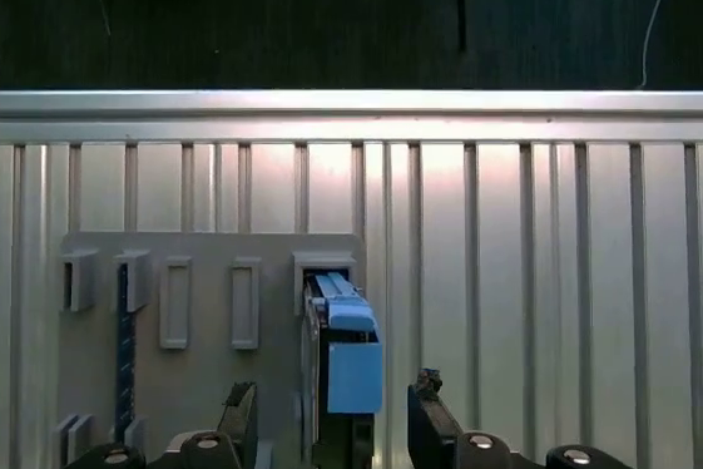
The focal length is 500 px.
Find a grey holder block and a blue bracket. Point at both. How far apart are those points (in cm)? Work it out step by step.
Grey holder block: pixel (244, 274), depth ≈ 32.9 cm
Blue bracket: pixel (356, 360), depth ≈ 18.6 cm
Difference across the image ≈ 5.9 cm
Depth difference = 32.9 − 18.6 = 14.3 cm
Total distance = √(difference across the image² + depth difference²) = √(5.9² + 14.3²) = 15.5 cm
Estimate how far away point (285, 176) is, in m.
0.348
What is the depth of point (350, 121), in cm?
35.0
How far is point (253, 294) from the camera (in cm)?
32.6
